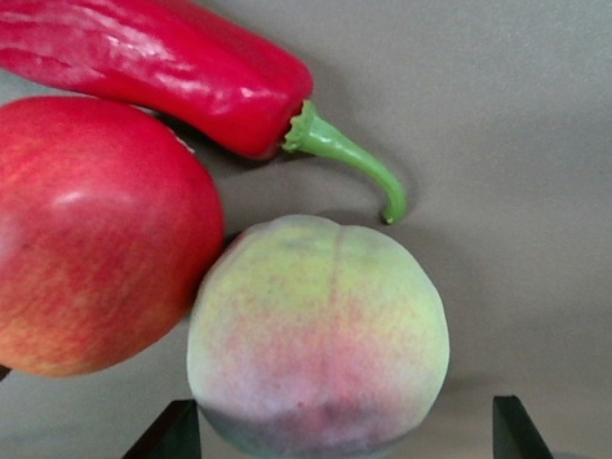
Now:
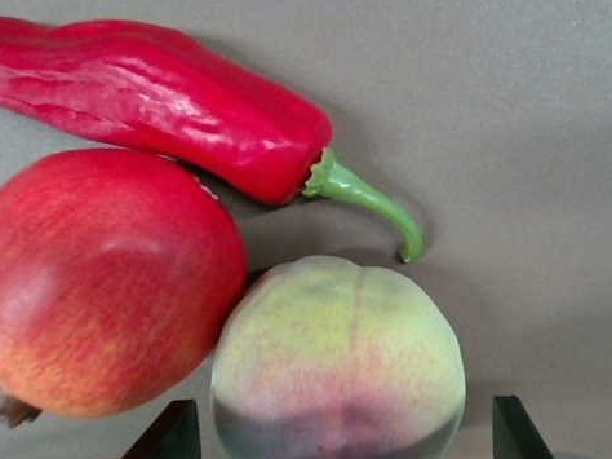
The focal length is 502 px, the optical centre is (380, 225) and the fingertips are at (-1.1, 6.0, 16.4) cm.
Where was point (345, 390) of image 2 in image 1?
[324, 344]
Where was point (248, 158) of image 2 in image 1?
[225, 106]
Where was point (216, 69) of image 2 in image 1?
[190, 13]
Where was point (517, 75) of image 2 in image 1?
[505, 33]
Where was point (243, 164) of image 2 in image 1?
[220, 113]
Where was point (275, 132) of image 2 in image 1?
[253, 80]
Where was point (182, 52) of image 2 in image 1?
out of view
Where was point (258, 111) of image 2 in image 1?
[235, 59]
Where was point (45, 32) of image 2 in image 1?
out of view
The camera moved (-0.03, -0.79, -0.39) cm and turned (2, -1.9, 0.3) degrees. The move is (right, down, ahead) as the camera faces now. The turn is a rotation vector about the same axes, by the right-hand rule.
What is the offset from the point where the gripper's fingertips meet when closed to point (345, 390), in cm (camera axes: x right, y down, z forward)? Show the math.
Same point in image 1: (324, 344)
Lens distortion: small
Without the rotation = (324, 344) rotated by (-2, 1.9, -0.3) degrees = (341, 363)
Disparity in y = 363 - 390 = -27 px
Pixels from centre = 363 - 225 = 138 px
Depth = (focal length * move down - pixels from centre * move ahead) / disparity = (502 * (-0.79) - 138 * (-0.39)) / (-27) = (-396.58 - (-53.82)) / (-27) = -342.76 / (-27) = 12.7 cm
Right of the camera = (x - centre x) * depth / focal length = (345 - 380) * 12.7 / 502 = -0.9 cm
Down from the camera = (y - centre y) * depth / focal length = (390 - 225) * 12.7 / 502 = 4.2 cm
Offset = (right, down, depth) - fingertips = (-0.9, 4.2, 12.7) - (-1.1, 6.0, 16.4) = (0.2, -1.8, -3.7) cm
Between the fingers? no
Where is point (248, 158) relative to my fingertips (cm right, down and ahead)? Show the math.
Same point in image 1: (225, 106)
Lens distortion: small
Without the rotation = (225, 106) rotated by (-2, 1.9, -0.3) degrees = (244, 126)
Disparity in y = 126 - 158 = -32 px
Pixels from centre = 126 - 225 = -99 px
Depth = (focal length * move down - pixels from centre * move ahead) / disparity = (502 * (-0.79) - (-99) * (-0.39)) / (-32) = (-396.58 - 38.61) / (-32) = -435.19 / (-32) = 13.6 cm
Right of the camera = (x - centre x) * depth / focal length = (248 - 380) * 13.6 / 502 = -3.6 cm
Down from the camera = (y - centre y) * depth / focal length = (158 - 225) * 13.6 / 502 = -1.8 cm
Offset = (right, down, depth) - fingertips = (-3.6, -1.8, 13.6) - (-1.1, 6.0, 16.4) = (-2.5, -7.8, -2.8) cm
Between the fingers? no
